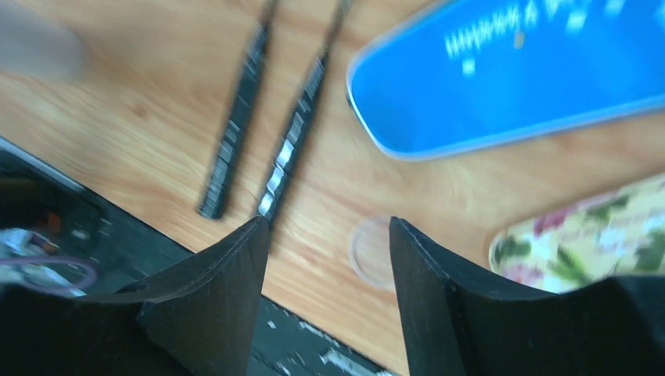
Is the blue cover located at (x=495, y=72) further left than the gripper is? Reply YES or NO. NO
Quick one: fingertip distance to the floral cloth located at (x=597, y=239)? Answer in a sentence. That's about 24.5 centimetres.
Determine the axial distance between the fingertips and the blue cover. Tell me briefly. Close to 15.6 centimetres.
